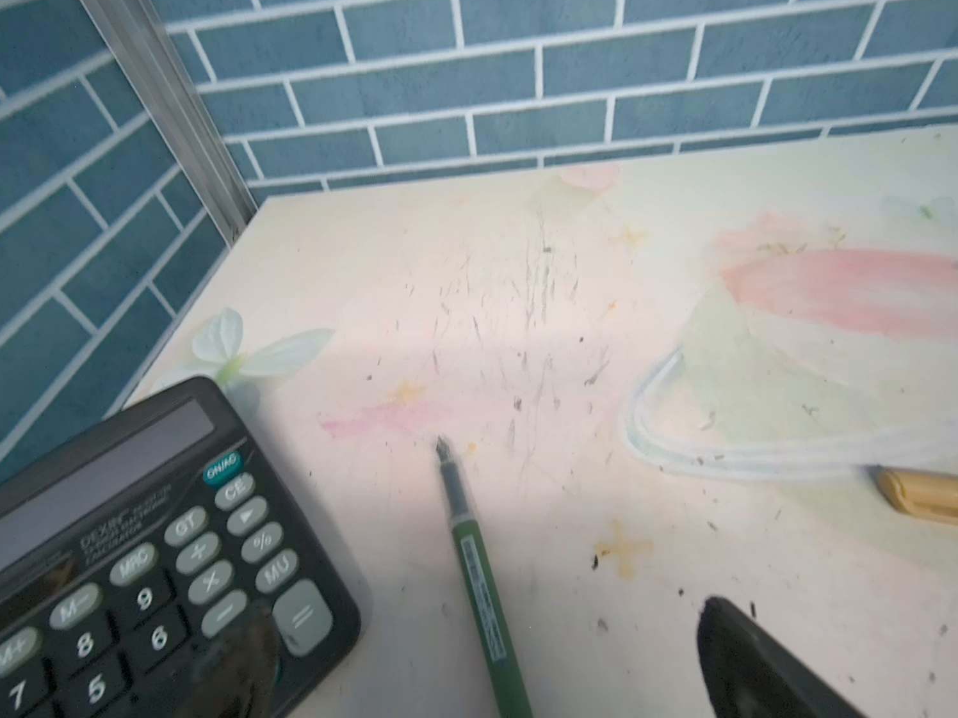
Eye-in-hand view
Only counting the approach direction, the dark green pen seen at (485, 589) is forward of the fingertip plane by 2.1 in.
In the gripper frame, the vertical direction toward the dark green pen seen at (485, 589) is down.
